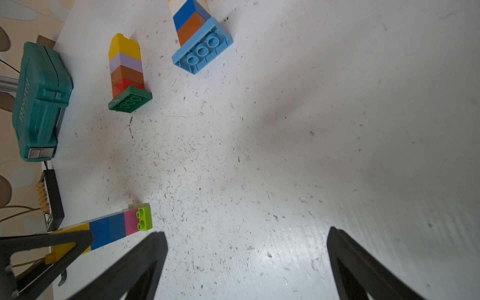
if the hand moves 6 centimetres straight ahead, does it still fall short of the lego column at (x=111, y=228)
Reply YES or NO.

YES.

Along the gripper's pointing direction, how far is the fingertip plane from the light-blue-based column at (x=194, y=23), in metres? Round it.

0.14 metres.

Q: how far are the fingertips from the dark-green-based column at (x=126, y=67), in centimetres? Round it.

28 centimetres.

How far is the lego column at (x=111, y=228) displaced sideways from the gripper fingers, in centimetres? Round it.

Left: 18 centimetres.

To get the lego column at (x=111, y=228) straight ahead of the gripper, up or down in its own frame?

Down.

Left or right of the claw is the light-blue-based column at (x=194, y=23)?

Left.

